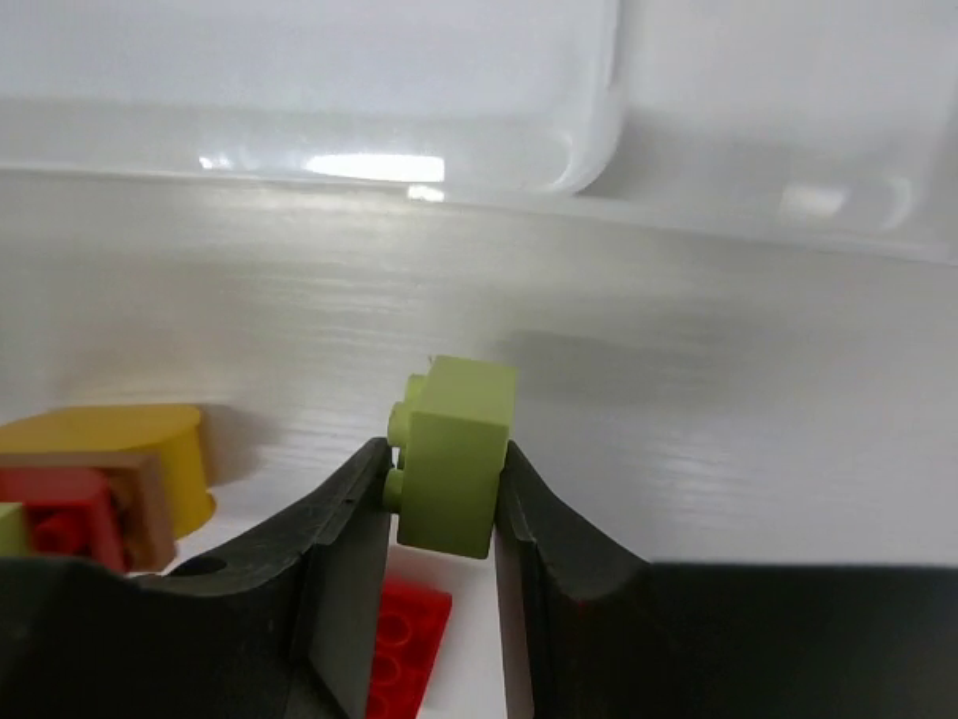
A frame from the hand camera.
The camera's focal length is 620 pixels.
side offset the block located at (414, 612) (centimetres; count right as positive) ... -1.0
the lime green two-tube brick located at (449, 427) left/right from fingers (centimetres; count right as positive) ... +0.3
